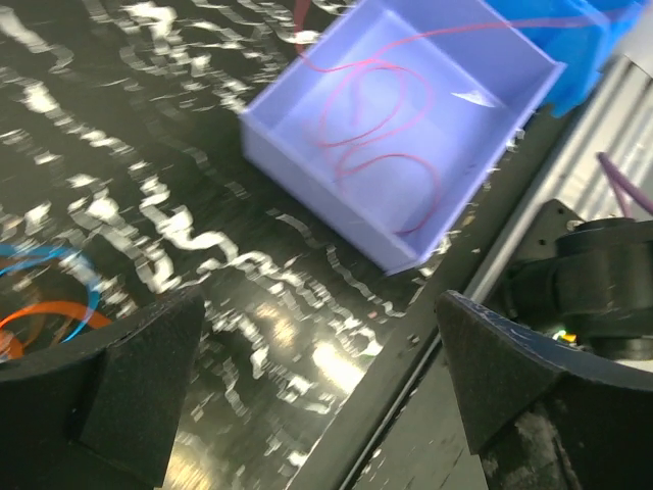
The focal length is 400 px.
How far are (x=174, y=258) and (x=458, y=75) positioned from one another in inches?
12.91

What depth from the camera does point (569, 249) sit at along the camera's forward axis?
26.1 cm

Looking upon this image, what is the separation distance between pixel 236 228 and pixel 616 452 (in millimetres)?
306

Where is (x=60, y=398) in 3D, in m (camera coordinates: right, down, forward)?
(-0.045, 0.025, 0.067)

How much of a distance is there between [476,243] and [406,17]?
23.8 cm

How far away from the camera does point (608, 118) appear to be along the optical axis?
0.43m

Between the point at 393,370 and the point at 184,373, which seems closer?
the point at 184,373

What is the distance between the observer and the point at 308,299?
33.7cm

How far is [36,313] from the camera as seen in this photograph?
0.979 feet

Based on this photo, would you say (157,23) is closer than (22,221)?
No

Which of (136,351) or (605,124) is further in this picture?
(605,124)

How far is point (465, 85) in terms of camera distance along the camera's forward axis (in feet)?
1.32

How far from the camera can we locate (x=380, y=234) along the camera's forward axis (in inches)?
11.45

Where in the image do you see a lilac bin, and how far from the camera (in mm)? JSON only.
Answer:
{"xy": [311, 180], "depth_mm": 294}

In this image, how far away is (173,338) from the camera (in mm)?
118

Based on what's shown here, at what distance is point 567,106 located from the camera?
1.227 ft

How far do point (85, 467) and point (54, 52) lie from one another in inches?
15.35

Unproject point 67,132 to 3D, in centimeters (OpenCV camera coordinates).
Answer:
(-21.8, -9.8, 33.0)
